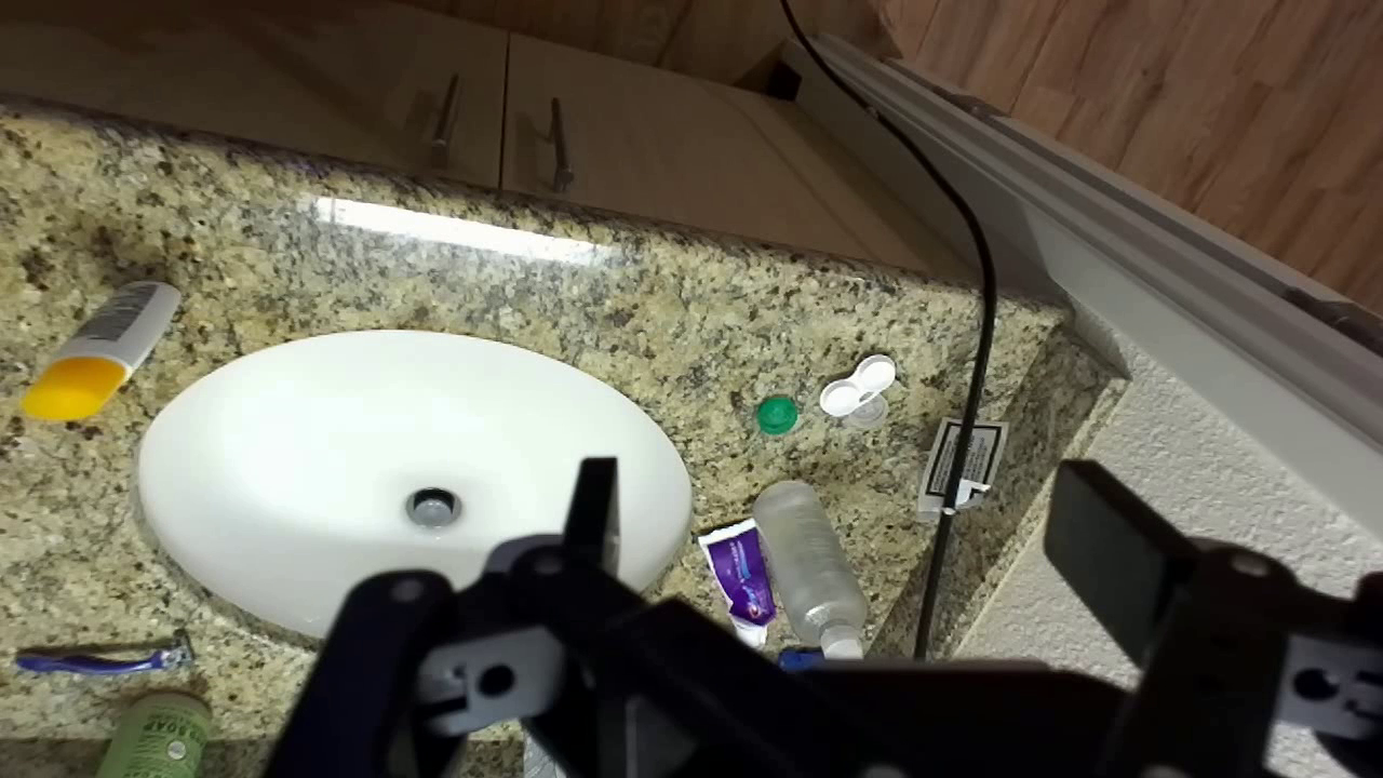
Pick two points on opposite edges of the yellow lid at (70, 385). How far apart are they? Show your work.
True size ≈ 3.2 cm
Edge pixels: (49, 366), (97, 410)
Apparent size = √((97 − 49)² + (410 − 366)²) = 65 px
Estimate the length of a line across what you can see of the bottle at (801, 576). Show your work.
True size ≈ 5.5 cm
Edge pixels: (776, 588), (845, 558)
Apparent size = √((845 − 776)² + (588 − 558)²) = 75 px
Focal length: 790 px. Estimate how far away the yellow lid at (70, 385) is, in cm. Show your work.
Distance from the camera = focal length × true size / apparent size = 790 × 3.2 / 65 = 38.9 cm
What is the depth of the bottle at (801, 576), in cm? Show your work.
Distance from the camera = focal length × true size / apparent size = 790 × 5.5 / 75 = 57.9 cm
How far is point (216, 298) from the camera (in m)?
0.485
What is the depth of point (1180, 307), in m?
0.484
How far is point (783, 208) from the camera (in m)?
0.624
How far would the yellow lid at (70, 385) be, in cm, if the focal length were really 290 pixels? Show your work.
Distance from the camera = focal length × true size / apparent size = 290 × 3.2 / 65 = 14.3 cm
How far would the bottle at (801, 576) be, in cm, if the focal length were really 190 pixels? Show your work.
Distance from the camera = focal length × true size / apparent size = 190 × 5.5 / 75 = 13.9 cm
